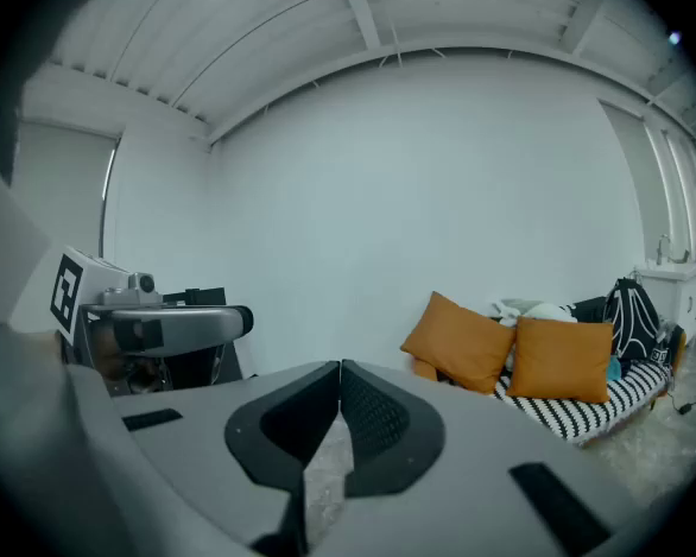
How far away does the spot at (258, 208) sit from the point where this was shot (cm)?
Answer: 141.8
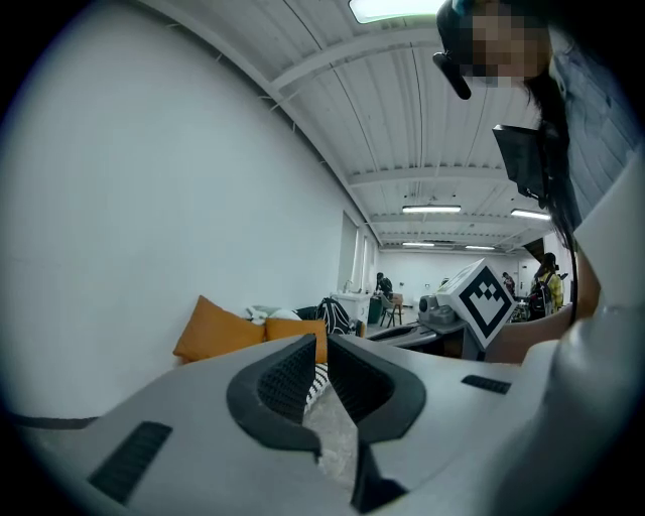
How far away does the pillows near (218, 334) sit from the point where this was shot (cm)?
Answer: 73.2
